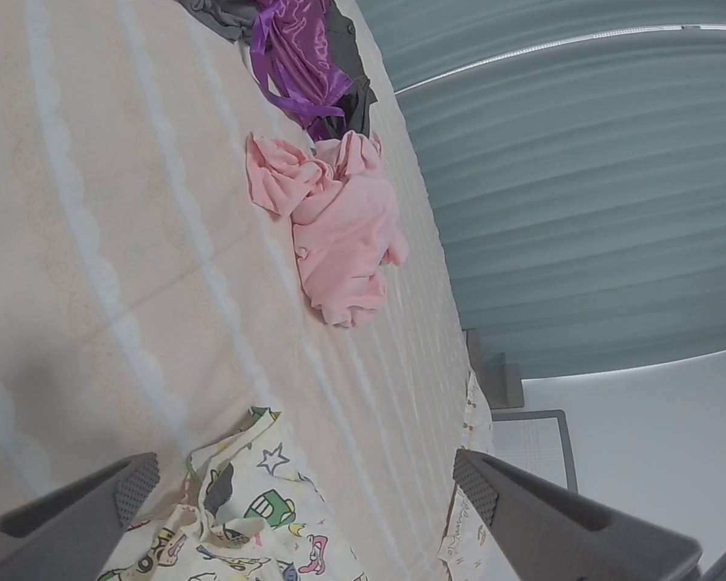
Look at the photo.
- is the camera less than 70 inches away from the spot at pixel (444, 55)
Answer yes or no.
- Yes
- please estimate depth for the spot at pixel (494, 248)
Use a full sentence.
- Along the camera's viewing axis, the spot at pixel (494, 248) is 152.7 centimeters out.
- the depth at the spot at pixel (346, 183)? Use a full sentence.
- The distance between the lens and the spot at pixel (346, 183) is 29.2 centimeters.
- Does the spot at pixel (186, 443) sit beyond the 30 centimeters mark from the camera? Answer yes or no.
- No
